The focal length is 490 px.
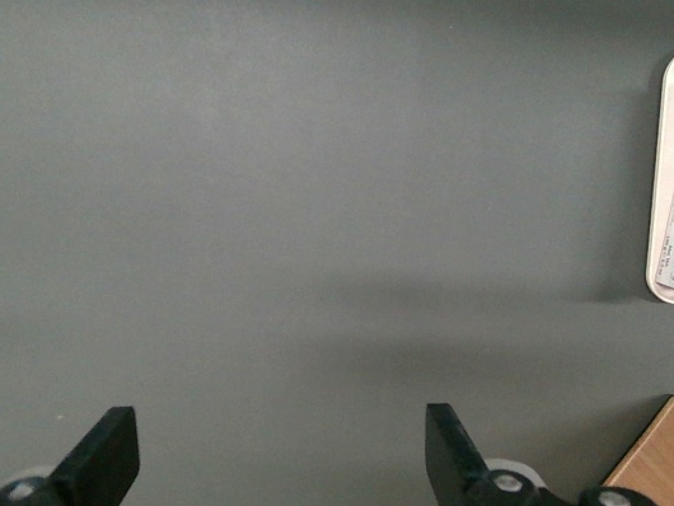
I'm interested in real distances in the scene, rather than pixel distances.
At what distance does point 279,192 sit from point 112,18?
24.4 centimetres

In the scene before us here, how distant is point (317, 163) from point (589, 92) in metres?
0.286

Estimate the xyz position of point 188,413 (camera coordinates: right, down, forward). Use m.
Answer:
(-0.175, 0.189, 0.571)

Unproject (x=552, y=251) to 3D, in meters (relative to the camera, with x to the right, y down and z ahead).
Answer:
(0.231, -0.002, 0.541)

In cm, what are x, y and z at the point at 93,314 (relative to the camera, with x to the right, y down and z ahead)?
(-27.7, 7.0, 54.7)

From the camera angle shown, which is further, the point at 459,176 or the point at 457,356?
the point at 457,356

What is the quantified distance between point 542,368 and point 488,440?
0.105 m

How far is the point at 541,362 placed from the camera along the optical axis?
56.4 centimetres

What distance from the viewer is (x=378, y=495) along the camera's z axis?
593 millimetres

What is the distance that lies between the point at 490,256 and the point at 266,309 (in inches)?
9.91

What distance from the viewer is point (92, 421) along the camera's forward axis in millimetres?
572

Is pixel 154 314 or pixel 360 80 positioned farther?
pixel 154 314

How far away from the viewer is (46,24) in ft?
1.605

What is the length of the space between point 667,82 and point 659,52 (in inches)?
1.18

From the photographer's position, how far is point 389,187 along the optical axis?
526mm

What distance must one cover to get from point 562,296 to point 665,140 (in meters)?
0.189

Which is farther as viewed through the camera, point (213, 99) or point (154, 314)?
point (154, 314)

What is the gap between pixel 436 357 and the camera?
0.562 meters

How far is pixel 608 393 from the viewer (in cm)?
57.1

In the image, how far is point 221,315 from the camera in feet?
1.803

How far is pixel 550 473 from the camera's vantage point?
1.933 ft
